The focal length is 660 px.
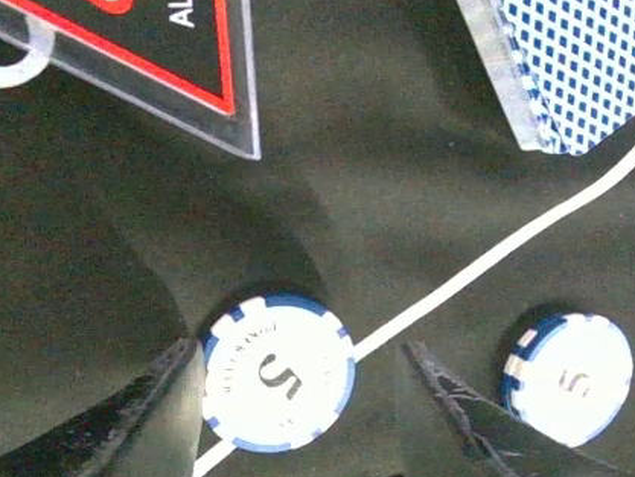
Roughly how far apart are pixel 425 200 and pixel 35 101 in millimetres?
92

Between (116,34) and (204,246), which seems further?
(204,246)

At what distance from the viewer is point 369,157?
0.159 meters

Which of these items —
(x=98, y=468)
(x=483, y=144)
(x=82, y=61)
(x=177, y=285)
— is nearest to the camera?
(x=98, y=468)

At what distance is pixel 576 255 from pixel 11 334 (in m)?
0.147

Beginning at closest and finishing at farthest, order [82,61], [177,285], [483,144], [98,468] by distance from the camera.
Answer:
[98,468] → [82,61] → [177,285] → [483,144]

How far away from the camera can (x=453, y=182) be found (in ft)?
0.551

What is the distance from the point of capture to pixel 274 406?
157 millimetres

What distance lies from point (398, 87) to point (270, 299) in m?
0.059

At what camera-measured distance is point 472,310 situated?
17.7 cm

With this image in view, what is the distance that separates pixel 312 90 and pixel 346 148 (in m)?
0.016

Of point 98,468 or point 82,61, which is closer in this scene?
point 98,468

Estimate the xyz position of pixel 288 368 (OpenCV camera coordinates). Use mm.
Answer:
(-7, 31, 156)

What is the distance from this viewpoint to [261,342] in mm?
153

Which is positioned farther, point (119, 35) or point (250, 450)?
point (250, 450)

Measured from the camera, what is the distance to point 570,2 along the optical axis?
0.487ft

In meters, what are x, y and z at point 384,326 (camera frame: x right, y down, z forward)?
(0.017, 0.023, 0.168)

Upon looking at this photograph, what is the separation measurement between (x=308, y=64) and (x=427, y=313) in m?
0.070

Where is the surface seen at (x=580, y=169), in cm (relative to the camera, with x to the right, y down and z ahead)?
(7.2, -1.9, 18.1)

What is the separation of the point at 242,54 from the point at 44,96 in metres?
0.041

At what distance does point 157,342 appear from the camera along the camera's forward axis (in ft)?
0.487

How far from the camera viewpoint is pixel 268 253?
0.506 ft

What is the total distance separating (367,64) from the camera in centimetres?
15.5
